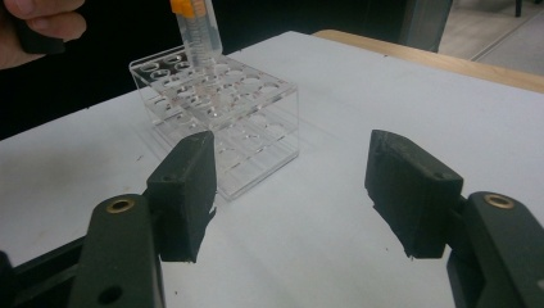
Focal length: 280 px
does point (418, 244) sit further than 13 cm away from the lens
no
